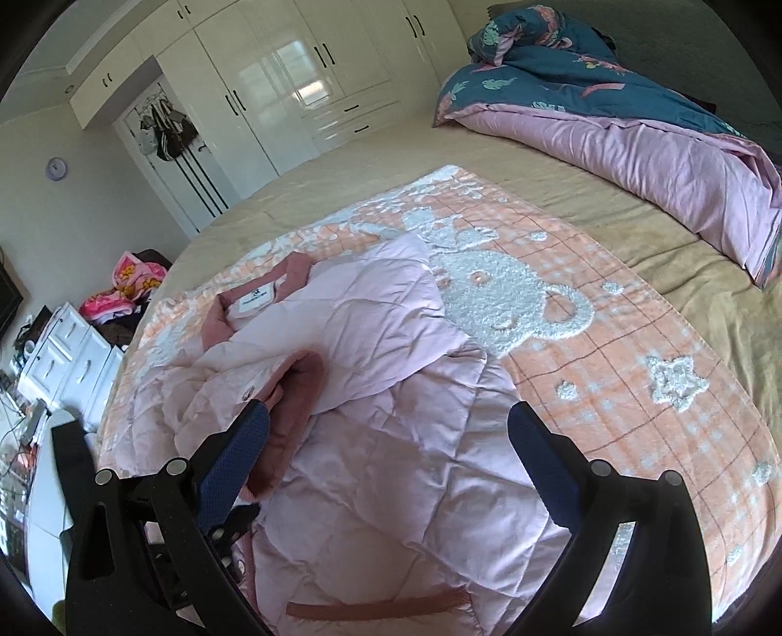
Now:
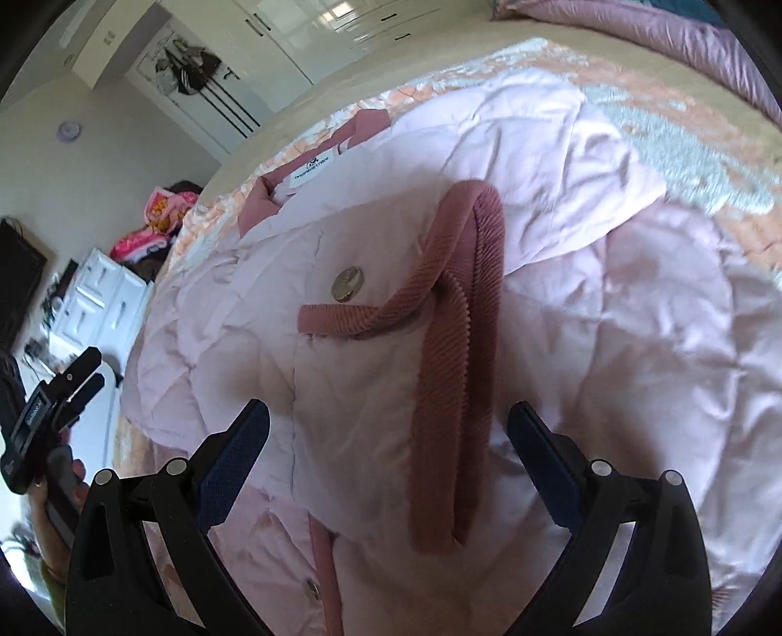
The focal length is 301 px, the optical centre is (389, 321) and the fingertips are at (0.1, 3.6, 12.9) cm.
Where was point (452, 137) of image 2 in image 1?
[328, 312]
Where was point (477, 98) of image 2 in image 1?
[353, 276]
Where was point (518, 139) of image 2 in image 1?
[357, 322]
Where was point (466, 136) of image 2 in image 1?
[334, 313]
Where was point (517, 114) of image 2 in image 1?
[367, 297]
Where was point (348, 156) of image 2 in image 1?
[273, 310]
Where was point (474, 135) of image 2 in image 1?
[338, 314]
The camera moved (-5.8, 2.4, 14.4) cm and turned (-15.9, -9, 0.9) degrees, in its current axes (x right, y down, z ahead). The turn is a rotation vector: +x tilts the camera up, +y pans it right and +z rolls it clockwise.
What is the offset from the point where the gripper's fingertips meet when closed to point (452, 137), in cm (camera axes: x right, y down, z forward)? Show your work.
Same point in image 1: (328, 312)
Lens distortion: too large to triangulate
Estimated depth ~ 16.6 cm
Right of the camera ~ 4.1 cm
Down from the camera ~ -12.0 cm
From the fingertips = (right, down, depth) - fingertips = (4.1, -12.0, 16.6) - (0.1, 3.6, 12.9) = (4.0, -15.6, 3.7) cm
Between the fingers? no
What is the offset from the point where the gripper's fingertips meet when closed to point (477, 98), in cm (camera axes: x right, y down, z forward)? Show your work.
Same point in image 1: (353, 276)
Lens distortion: too large to triangulate
Estimated depth ~ 17.4 cm
Right of the camera ~ 6.7 cm
Down from the camera ~ -16.9 cm
From the fingertips = (right, down, depth) - fingertips = (6.7, -16.9, 17.4) - (0.1, 3.6, 12.9) = (6.6, -20.5, 4.5) cm
Between the fingers? no
